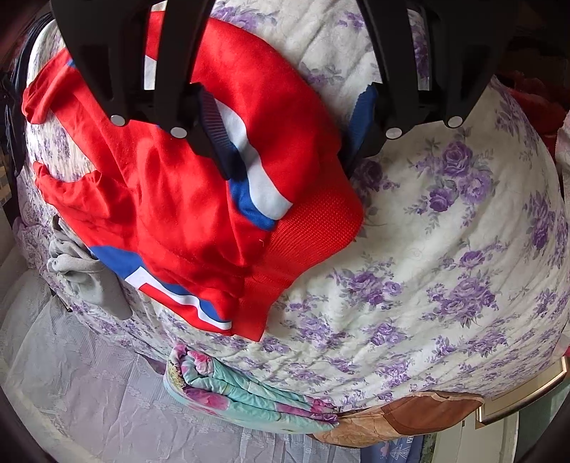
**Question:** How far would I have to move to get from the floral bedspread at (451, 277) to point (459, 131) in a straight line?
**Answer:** 4.1 inches

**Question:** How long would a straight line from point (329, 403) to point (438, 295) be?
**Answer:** 18.3 inches

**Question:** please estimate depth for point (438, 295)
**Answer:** 5.5 inches

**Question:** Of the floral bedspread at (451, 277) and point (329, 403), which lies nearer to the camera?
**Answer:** The floral bedspread at (451, 277)

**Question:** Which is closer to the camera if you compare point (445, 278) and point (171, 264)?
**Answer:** Point (445, 278)

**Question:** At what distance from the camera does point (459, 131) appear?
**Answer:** 3.1 inches

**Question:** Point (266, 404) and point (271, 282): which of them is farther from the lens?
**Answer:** Point (266, 404)

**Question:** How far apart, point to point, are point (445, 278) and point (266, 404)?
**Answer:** 18.2 inches

